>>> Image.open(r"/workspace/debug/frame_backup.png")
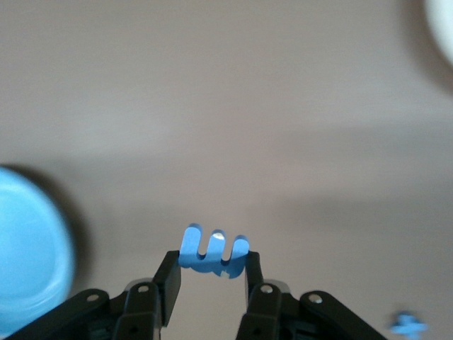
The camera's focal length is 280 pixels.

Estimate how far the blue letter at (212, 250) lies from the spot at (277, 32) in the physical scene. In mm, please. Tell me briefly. Estimated: 220 mm.
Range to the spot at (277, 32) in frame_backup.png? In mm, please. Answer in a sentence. That's 266 mm.
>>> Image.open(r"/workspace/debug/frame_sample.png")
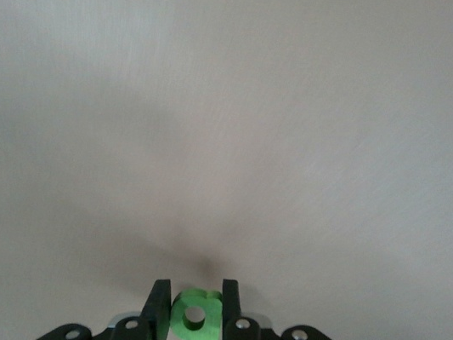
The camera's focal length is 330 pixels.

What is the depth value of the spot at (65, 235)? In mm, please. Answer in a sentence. That's 172 mm.
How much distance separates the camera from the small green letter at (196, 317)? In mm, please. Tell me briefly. Depth: 164 mm.
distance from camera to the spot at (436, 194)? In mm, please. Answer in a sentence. I'd say 176 mm.
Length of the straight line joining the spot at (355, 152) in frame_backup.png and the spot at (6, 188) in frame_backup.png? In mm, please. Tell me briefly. Estimated: 384 mm.
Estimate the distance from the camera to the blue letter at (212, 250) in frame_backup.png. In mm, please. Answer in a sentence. It's roughly 154 mm from the lens.
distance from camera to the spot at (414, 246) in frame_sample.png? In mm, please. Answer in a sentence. I'd say 177 mm.
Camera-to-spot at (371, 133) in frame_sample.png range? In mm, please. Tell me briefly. 174 mm.
